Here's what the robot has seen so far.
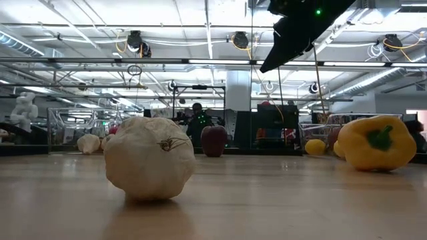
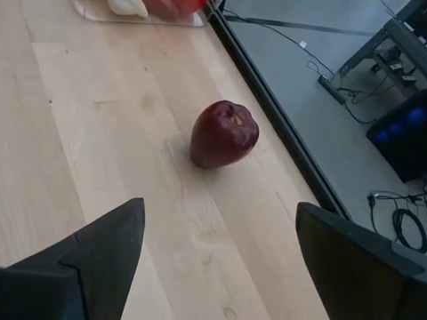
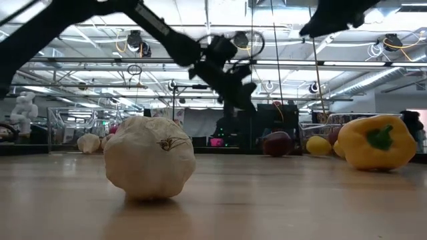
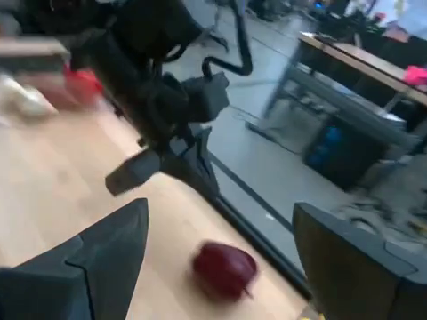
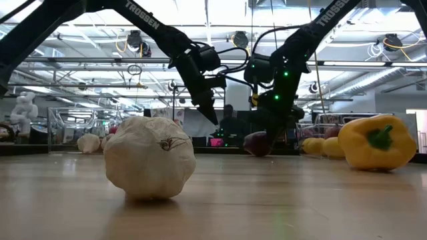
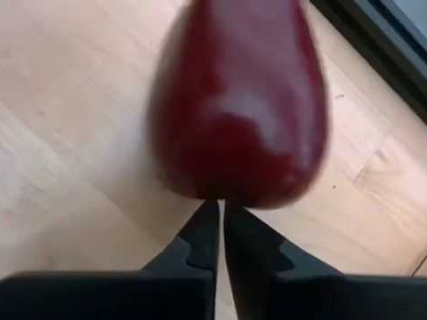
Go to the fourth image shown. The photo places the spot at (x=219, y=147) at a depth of 224.4 cm.
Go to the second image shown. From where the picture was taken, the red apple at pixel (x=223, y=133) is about 30.0 cm away.
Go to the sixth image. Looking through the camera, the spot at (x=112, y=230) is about 13.1 cm away.
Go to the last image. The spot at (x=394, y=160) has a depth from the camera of 17.6 cm.
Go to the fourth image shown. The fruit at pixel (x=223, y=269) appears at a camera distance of 35.6 cm.
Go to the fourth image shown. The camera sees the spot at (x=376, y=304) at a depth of 6.7 cm.
